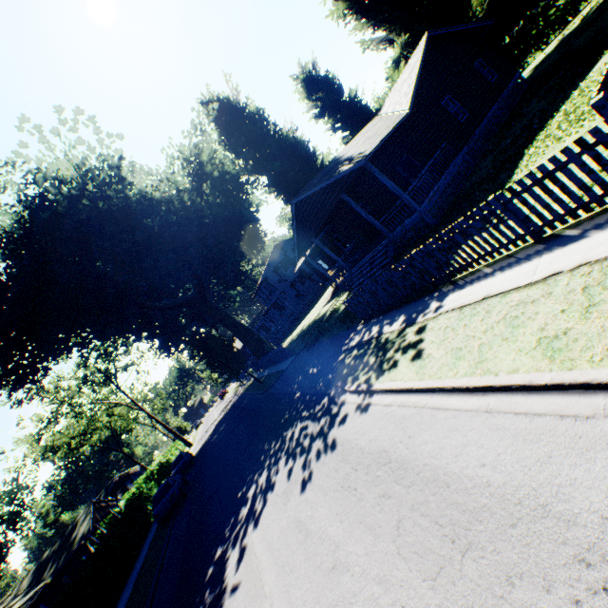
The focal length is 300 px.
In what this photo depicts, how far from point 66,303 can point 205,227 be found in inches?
548

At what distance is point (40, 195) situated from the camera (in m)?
23.3

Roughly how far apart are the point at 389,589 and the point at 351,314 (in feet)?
42.7

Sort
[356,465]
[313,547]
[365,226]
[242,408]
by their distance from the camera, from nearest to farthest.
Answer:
[313,547] → [356,465] → [365,226] → [242,408]

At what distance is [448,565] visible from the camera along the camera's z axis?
3.20m

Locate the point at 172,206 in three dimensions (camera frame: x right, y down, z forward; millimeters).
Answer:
(-12369, -9154, 28578)

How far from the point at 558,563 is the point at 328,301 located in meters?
27.3

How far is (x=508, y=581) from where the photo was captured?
8.82 ft

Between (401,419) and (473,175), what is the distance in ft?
46.4

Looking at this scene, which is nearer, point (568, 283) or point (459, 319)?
point (568, 283)

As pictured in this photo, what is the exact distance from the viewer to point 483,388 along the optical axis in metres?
4.49

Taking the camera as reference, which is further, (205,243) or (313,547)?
(205,243)

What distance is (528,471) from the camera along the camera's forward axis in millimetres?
3199

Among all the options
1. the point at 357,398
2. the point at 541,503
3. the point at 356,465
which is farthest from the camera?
the point at 357,398

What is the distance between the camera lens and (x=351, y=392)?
8.71m

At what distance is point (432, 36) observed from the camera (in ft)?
58.0

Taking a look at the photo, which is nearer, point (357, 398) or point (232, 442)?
point (357, 398)

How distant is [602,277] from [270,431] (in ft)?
40.2

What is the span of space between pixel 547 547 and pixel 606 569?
42cm

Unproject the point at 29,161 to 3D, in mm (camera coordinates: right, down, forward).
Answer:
(-22821, -11905, 25312)

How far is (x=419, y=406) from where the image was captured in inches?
220

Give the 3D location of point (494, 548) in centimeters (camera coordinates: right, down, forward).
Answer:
(186, 238, 296)

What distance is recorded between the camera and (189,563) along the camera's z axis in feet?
33.3
